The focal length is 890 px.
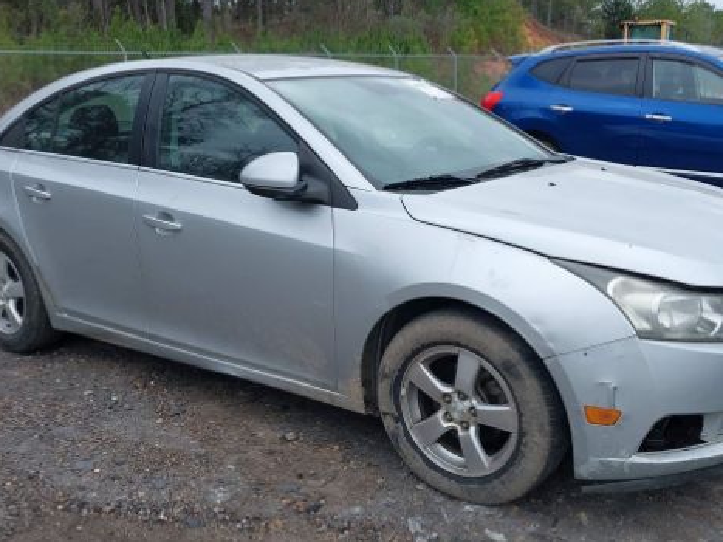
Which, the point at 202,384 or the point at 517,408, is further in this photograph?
the point at 202,384

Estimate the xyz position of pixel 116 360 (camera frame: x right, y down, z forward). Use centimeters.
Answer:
(-133, 49, 486)

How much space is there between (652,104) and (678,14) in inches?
1594

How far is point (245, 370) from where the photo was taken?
3869 millimetres

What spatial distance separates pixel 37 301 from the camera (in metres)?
4.74

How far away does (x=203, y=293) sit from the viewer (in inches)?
153

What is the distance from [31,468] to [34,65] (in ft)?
44.6

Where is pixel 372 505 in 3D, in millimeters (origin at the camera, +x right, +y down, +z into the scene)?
(41, 880, 3294)

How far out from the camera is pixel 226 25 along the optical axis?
27.1 metres

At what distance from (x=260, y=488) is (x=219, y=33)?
23.1m

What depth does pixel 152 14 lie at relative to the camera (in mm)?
40251

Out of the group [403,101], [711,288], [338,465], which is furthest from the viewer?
[403,101]

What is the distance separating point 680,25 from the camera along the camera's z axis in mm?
42856

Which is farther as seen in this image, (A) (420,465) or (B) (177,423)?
(B) (177,423)

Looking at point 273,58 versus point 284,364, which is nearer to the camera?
point 284,364

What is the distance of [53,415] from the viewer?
13.6ft

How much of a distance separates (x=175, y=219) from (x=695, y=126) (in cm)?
596

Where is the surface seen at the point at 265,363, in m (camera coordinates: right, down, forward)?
(-0.41, 0.39, 3.78)

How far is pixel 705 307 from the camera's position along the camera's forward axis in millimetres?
2900

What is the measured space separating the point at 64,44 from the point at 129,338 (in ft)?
50.5

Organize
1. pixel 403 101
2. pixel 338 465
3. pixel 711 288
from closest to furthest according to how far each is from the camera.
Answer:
1. pixel 711 288
2. pixel 338 465
3. pixel 403 101

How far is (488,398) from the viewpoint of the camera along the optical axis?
3.19 meters

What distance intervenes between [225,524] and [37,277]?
6.85 ft
